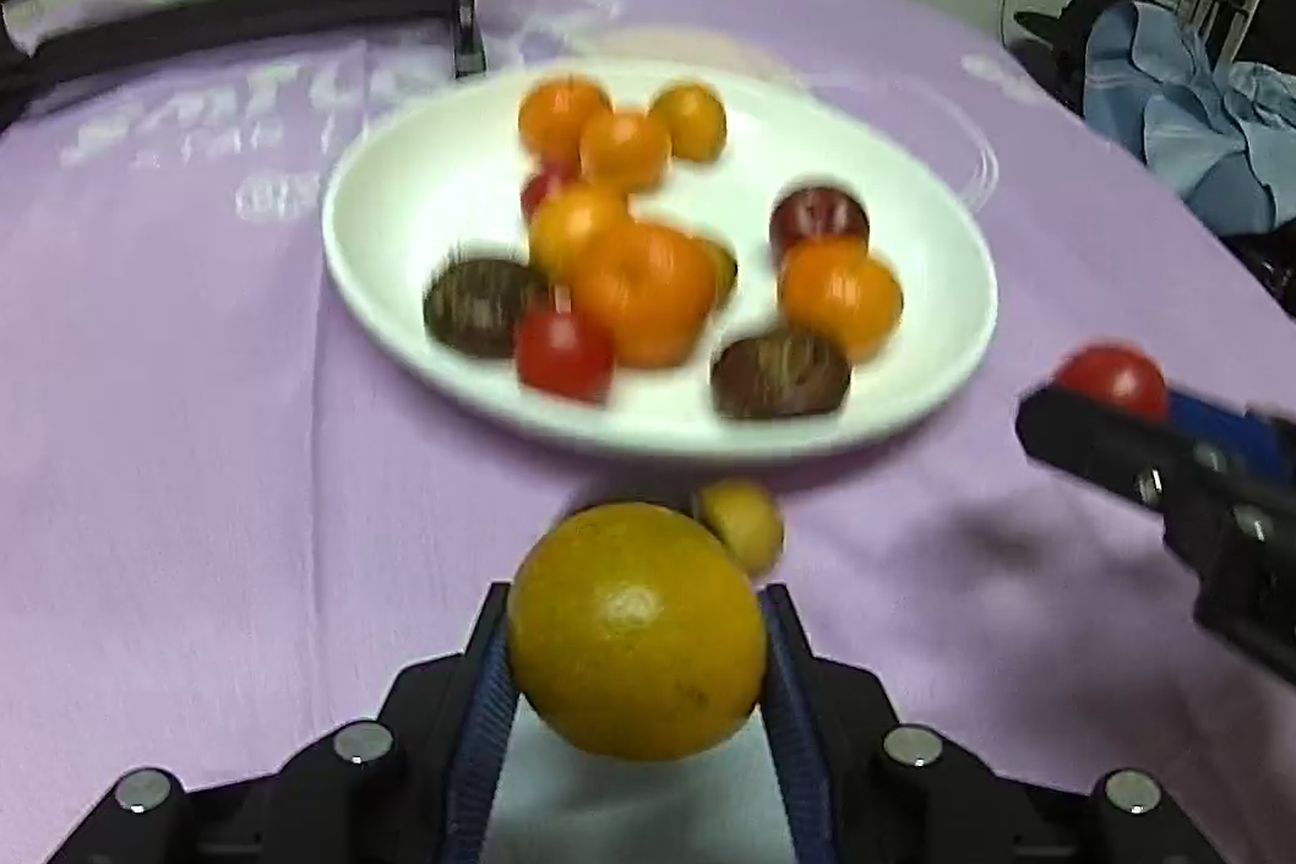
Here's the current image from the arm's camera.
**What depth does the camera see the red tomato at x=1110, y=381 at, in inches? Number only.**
5.5

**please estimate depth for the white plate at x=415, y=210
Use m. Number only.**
0.286

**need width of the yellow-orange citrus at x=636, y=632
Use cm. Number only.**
3.6

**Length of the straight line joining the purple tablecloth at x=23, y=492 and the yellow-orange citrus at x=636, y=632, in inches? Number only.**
8.5

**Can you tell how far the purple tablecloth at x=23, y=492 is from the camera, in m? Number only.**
0.183

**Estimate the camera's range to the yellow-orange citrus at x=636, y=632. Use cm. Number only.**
9.4

